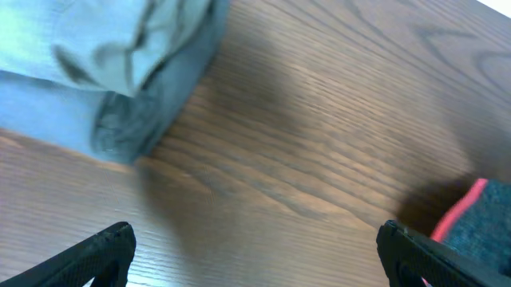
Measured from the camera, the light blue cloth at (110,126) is 16.8 cm away.
